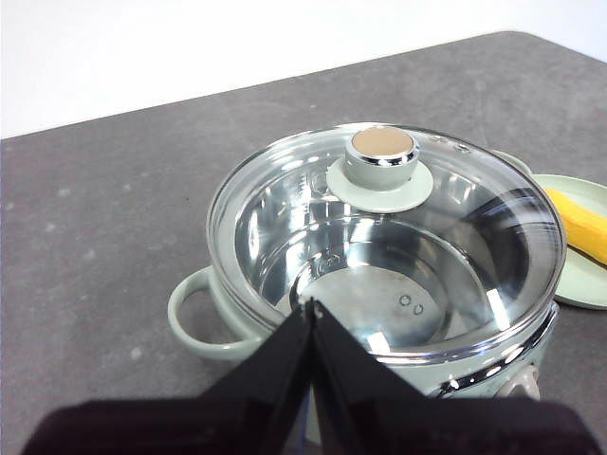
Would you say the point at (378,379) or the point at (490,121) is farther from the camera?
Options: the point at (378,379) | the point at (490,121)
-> the point at (490,121)
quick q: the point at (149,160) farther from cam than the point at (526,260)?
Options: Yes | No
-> Yes
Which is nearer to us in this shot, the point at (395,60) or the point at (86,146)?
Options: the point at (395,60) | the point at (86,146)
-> the point at (86,146)
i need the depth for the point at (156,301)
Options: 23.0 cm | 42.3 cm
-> 42.3 cm
